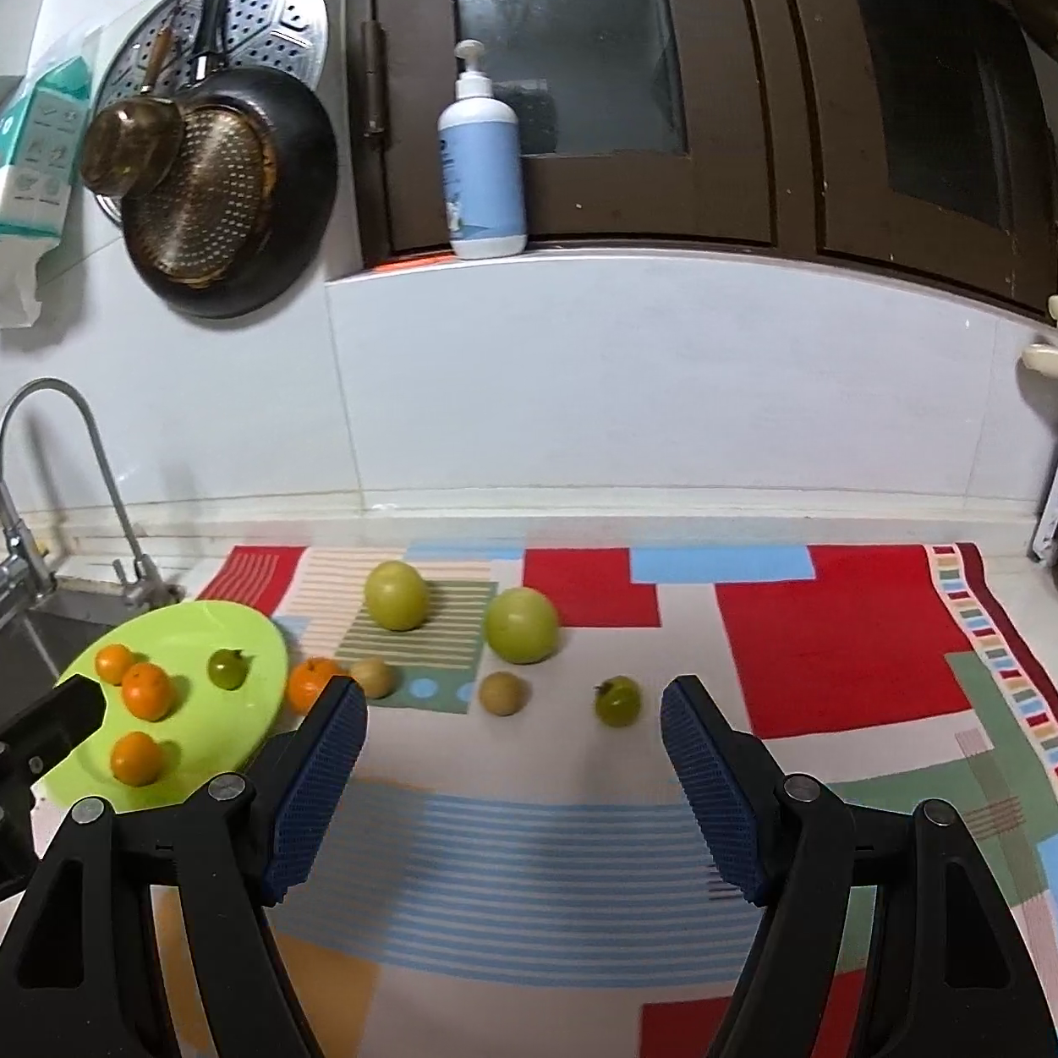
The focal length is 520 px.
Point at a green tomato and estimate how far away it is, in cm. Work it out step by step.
Position in the image: (522, 616)
Endpoints: (521, 587), (521, 664)
Span in the image = 664 − 587 = 77 px
Physical span ≈ 4.9 cm
Depth = focal length × physical span / span in the image = 520 × 4.9 / 77 = 33.1 cm
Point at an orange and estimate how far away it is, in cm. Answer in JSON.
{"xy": [146, 689], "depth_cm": 27.4}
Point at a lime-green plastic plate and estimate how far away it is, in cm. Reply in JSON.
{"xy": [211, 731], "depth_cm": 28.0}
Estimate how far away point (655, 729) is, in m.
0.280
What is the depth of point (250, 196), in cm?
28.3
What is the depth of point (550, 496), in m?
0.429
